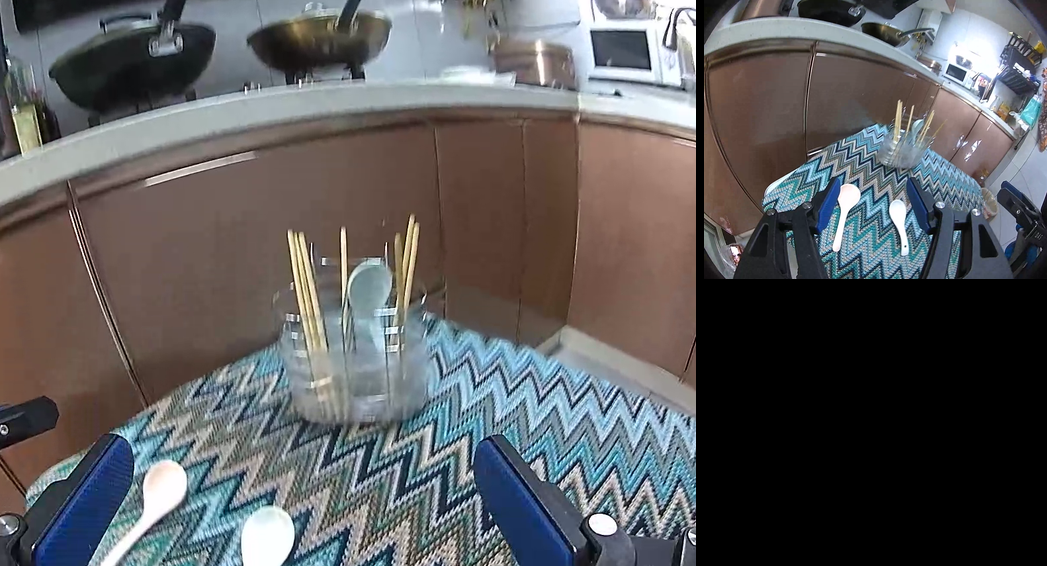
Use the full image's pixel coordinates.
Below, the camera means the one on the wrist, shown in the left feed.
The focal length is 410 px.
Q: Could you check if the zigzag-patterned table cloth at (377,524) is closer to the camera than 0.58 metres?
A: Yes.
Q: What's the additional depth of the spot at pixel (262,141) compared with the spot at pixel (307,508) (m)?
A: 0.192 metres.
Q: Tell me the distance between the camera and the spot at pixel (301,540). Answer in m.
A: 0.280 metres.
